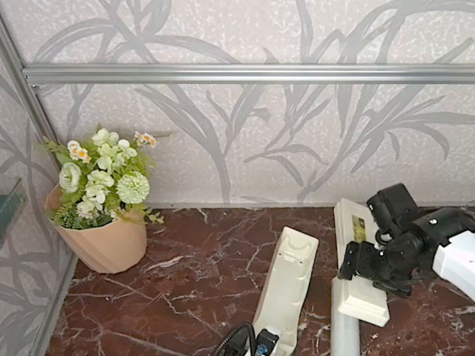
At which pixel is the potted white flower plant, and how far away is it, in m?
(97, 199), 0.879 m
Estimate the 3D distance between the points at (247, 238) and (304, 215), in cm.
17.2
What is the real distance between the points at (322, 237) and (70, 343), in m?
0.632
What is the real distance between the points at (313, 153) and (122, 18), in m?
0.512
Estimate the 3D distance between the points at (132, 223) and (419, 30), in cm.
71.1
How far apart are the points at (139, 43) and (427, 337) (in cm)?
86.0
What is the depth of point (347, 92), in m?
1.029
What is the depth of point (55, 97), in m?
1.015
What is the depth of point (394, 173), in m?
1.207
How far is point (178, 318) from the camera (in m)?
1.018
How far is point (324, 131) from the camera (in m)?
1.108
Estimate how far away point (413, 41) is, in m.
0.939
